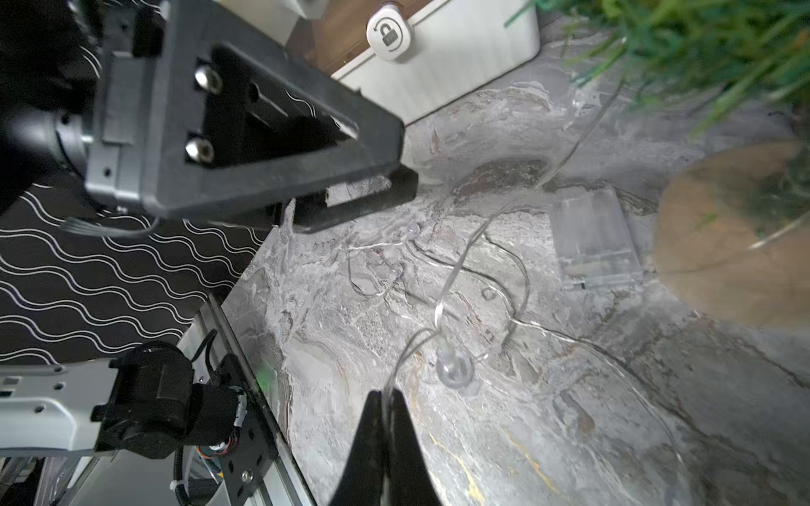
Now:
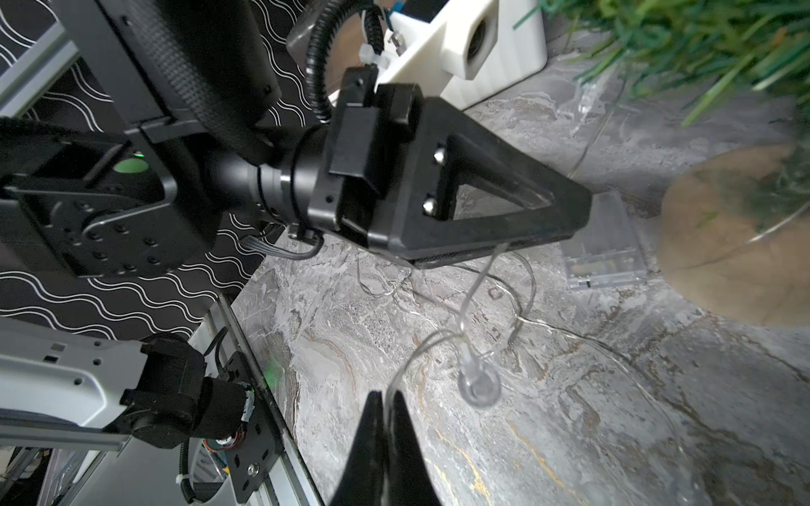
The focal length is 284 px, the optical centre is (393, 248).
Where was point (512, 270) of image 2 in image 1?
[505, 270]
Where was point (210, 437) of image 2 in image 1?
[202, 444]
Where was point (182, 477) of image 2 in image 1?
[177, 483]
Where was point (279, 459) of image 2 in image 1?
[273, 464]
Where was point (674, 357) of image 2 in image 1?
[669, 361]
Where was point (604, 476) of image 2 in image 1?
[599, 483]
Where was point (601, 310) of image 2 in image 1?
[595, 312]
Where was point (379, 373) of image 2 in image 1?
[372, 376]
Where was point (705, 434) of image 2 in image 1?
[700, 440]
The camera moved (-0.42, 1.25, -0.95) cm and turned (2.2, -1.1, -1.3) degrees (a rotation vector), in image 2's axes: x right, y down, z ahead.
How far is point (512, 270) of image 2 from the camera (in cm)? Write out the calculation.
Same point in image 1: (505, 270)
Lens distortion: small
Without the rotation = (505, 270) rotated by (-2.2, 1.1, 1.3) degrees = (511, 284)
Disparity in y = 284 - 270 = 14 px
Pixels from centre = 284 - 248 = 36 px
Depth = (focal length × move down - pixels from centre × move ahead) / disparity = (284 × 1.25 - 36 × (-0.95)) / 14 = (355 - (-34.2)) / 14 = 389.2 / 14 = 27.8 cm
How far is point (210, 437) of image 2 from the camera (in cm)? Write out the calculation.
Same point in image 1: (202, 444)
Lens distortion: small, but non-square pixels can throw off triangulation
Estimated depth ≈ 34.6 cm
